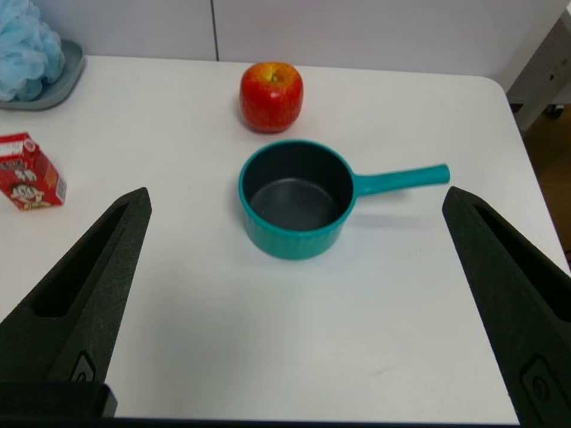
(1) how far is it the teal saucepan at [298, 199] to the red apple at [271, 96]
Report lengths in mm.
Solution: roughly 122 millimeters
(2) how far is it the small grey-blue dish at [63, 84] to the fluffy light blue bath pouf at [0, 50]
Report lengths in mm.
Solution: roughly 84 millimeters
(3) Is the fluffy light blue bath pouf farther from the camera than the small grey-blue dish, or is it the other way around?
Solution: the small grey-blue dish
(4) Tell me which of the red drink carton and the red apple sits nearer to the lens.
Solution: the red drink carton
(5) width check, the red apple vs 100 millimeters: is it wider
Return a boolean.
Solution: false
